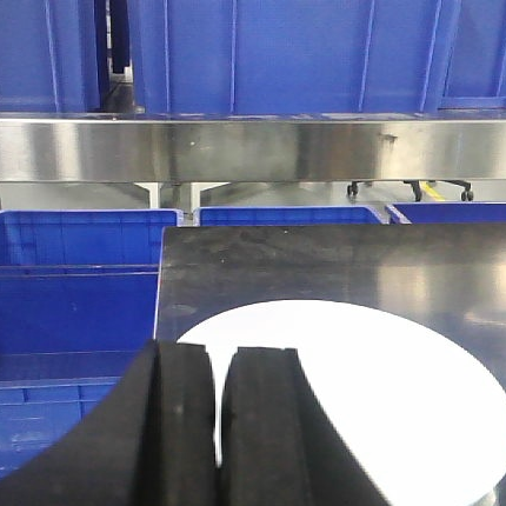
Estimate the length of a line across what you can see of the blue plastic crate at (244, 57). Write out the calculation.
Actual span ≈ 30.0 cm
Edge pixels: (133, 57), (448, 57)
Apparent span = 448 - 133 = 315 px
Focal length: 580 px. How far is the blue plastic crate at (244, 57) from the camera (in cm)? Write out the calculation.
Depth = focal length · actual span / apparent span = 580 · 30.0 / 315 = 55.2 cm
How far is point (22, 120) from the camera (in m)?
0.531
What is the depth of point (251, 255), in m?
0.525
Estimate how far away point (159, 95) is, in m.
0.561
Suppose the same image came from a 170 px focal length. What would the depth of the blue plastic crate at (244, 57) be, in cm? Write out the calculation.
Depth = focal length · actual span / apparent span = 170 · 30.0 / 315 = 16.2 cm
